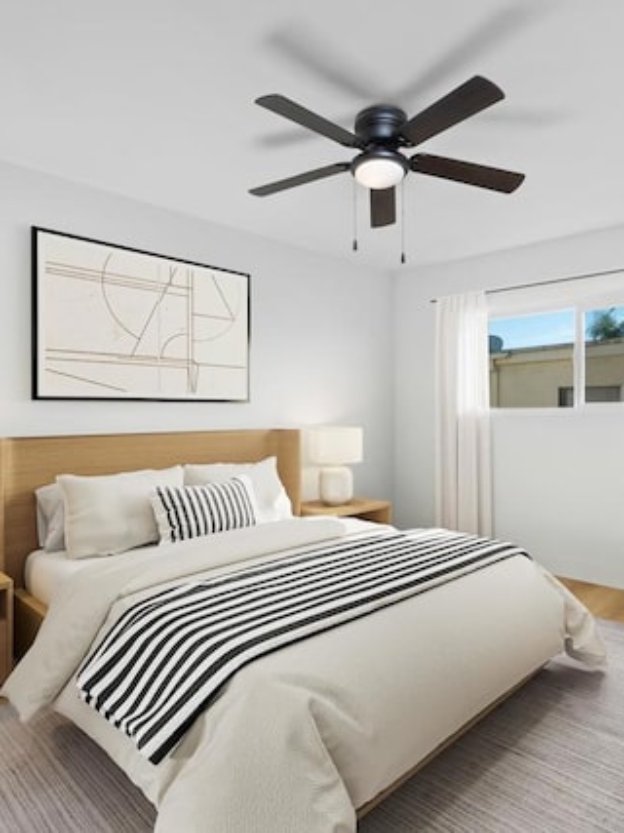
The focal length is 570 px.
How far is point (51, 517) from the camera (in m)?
2.87
